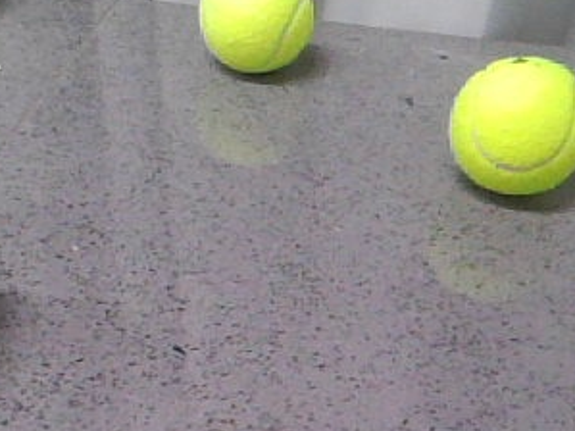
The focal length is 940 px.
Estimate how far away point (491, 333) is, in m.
0.384
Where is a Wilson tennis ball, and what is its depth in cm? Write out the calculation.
Pixel: (256, 10)
Endpoints: (200, 13), (314, 13)
Size in pixels = 314 - 200 = 114 px
Physical size ≈ 6.6 cm
Depth = focal length * physical size / size in pixels = 940 * 6.6 / 114 = 54.4 cm
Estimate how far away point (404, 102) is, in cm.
55.8
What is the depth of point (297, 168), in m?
0.487
